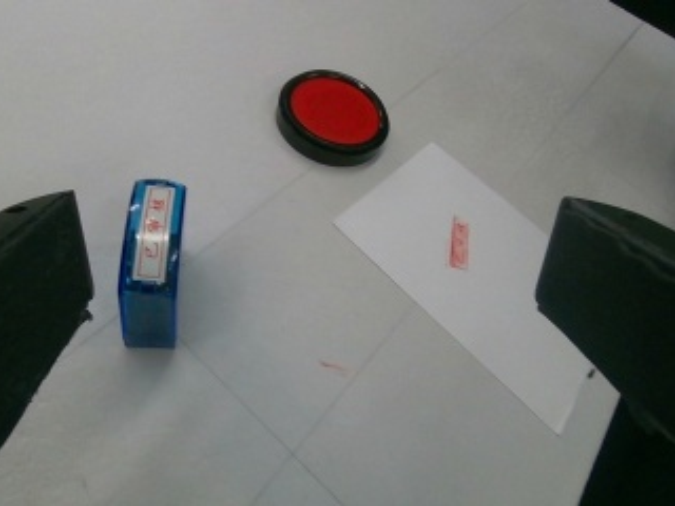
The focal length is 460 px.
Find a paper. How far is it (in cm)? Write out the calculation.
Position in the image: (439, 230)
Endpoints: (386, 179), (589, 370)
Apparent size = √((589 − 386)² + (370 − 179)²) = 279 px
Real size ≈ 14.8 cm
Distance = focal length × real size / apparent size = 460 × 14.8 / 279 = 24.4 cm
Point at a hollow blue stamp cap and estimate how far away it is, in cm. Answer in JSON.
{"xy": [152, 228], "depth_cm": 15.7}
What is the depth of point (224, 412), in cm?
18.5
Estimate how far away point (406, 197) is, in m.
0.268
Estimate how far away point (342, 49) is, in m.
0.324
